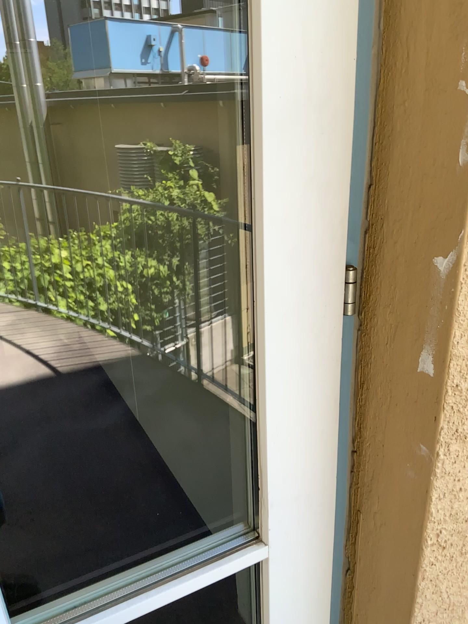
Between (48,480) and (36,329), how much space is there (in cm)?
156

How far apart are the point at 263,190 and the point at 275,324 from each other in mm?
172

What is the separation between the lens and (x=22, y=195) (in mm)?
3355

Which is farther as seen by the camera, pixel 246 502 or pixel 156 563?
pixel 246 502

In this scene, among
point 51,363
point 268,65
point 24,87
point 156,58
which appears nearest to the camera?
point 268,65

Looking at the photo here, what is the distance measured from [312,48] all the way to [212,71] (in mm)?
754

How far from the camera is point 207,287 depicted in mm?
1578

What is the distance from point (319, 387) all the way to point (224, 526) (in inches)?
50.3

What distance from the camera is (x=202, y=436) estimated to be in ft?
6.08

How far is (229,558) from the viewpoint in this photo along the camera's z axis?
2.58ft

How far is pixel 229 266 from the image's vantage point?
3.85 feet

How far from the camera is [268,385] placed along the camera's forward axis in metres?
0.69

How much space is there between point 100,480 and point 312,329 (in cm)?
192

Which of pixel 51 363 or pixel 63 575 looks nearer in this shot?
pixel 63 575

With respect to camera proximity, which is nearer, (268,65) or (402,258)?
(268,65)

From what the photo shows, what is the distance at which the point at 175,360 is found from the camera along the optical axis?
6.51 ft

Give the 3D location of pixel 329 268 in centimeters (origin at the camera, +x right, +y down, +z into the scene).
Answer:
(13, -5, 68)

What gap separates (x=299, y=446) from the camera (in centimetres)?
75

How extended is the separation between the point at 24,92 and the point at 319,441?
3172 millimetres

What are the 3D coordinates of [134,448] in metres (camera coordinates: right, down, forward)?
(-0.48, 0.70, 2.54)

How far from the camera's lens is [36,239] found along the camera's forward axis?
3.35 metres

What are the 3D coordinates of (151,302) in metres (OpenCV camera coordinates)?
(-0.31, -0.01, 1.99)

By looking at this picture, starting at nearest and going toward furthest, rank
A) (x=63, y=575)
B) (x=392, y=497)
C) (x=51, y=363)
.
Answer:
(x=392, y=497) < (x=63, y=575) < (x=51, y=363)
